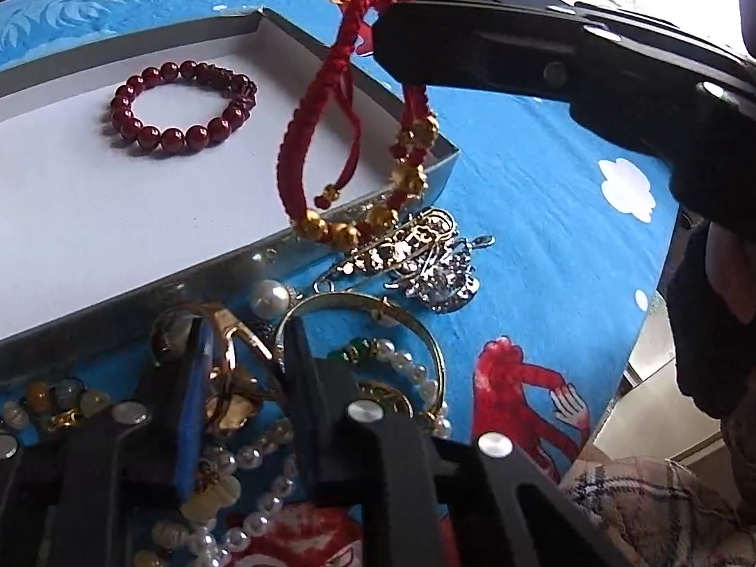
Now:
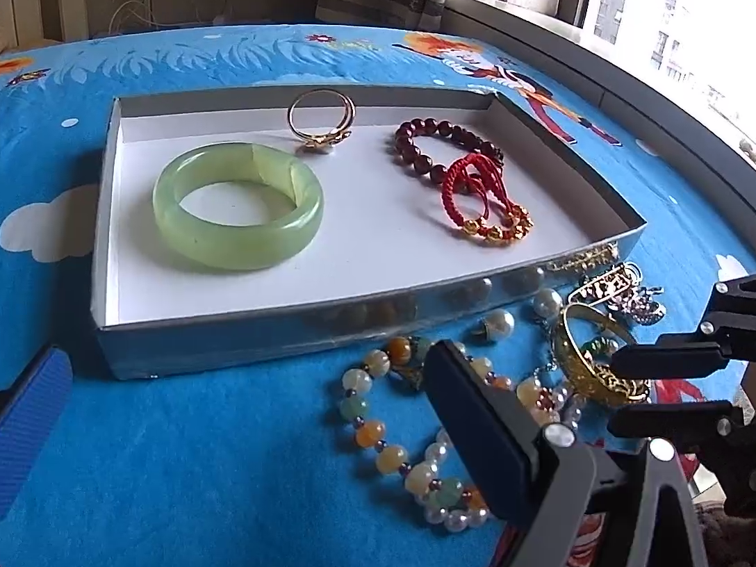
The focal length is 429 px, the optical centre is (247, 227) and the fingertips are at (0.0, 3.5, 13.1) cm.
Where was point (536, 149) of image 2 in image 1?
[312, 69]
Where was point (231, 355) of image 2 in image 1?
out of view
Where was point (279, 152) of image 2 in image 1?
out of view
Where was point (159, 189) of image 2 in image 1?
out of view
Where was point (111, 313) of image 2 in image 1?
out of view
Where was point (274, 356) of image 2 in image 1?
out of view
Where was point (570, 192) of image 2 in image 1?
[358, 120]
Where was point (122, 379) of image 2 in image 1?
out of view
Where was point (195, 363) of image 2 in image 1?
out of view
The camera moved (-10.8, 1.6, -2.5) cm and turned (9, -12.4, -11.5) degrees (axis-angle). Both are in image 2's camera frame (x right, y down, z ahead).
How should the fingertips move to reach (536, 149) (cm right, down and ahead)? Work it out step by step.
Same point in image 1: (312, 69)
Lens distortion: too large to triangulate
Depth by eye: about 26.0 cm
Right of the camera: about 21.2 cm
Down from the camera: about -5.8 cm
Offset = (right, down, depth) - fingertips = (21.2, -5.8, 26.0) - (0.0, 3.5, 13.1) = (21.2, -9.3, 12.9) cm
Is that point where the fingertips would close? no
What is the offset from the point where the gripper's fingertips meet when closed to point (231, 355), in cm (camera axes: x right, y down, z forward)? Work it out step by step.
Same point in image 1: out of view, so can't triangulate
Depth by eye: about 13.9 cm
Right of the camera: about -0.5 cm
Down from the camera: about 4.3 cm
Offset = (right, down, depth) - fingertips = (-0.5, 4.3, 13.9) - (0.0, 3.5, 13.1) = (-0.5, 0.8, 0.8) cm
Is that point where the fingertips would close? maybe
